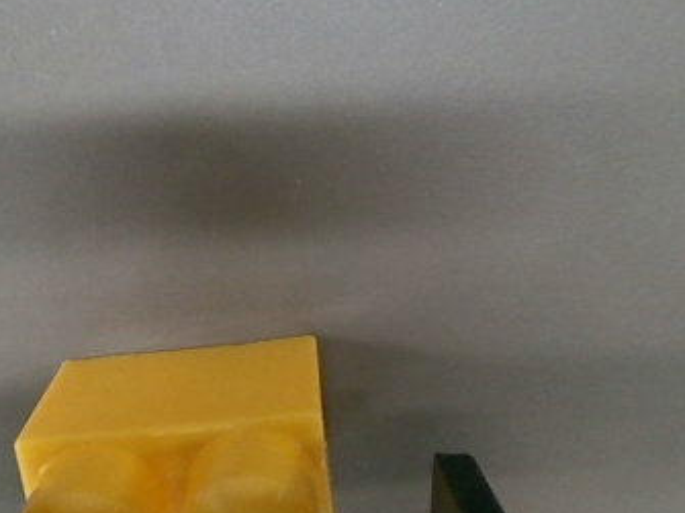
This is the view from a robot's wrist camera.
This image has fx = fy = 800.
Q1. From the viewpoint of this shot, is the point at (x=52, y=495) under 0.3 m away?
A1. yes

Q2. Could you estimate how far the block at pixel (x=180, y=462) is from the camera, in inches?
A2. 6.1

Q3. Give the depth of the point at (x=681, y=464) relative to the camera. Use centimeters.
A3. 21.1

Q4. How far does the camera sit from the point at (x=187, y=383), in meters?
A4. 0.174

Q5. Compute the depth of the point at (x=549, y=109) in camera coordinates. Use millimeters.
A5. 180

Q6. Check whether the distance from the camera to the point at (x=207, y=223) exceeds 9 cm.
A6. yes

